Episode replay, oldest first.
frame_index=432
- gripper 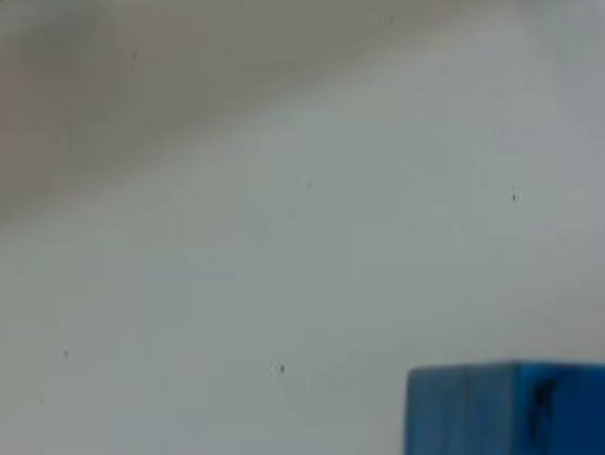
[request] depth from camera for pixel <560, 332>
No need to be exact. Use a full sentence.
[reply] Pixel <560, 332> sits 0.38 m from the camera.
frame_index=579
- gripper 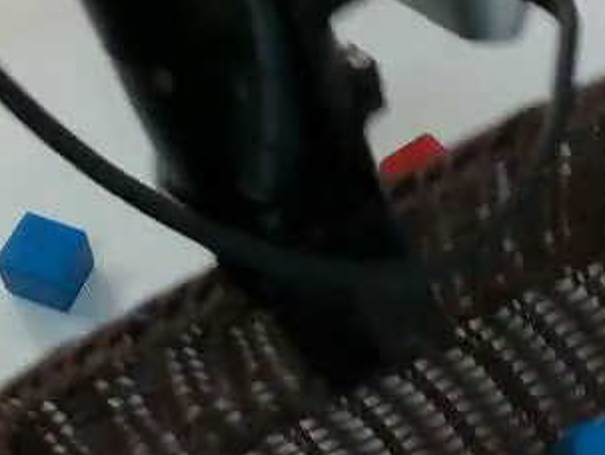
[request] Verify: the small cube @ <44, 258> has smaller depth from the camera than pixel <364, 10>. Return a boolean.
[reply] True
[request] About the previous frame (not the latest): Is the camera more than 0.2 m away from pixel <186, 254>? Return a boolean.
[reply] True
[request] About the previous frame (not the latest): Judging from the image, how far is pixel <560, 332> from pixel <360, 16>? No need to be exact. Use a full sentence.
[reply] Pixel <360, 16> lies at a distance from pixel <560, 332> of about 0.12 m.
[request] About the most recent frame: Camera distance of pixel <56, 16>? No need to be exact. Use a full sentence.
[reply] The range from the camera to pixel <56, 16> is 0.62 m.
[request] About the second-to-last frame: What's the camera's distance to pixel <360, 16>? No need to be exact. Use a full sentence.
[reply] Pixel <360, 16> has a depth from the camera of 0.41 m.
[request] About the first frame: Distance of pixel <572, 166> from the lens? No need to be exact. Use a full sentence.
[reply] Pixel <572, 166> lies at roughly 0.40 m from the camera.
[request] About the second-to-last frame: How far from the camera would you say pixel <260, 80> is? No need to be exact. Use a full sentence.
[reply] The distance between the lens and pixel <260, 80> is 0.40 m.
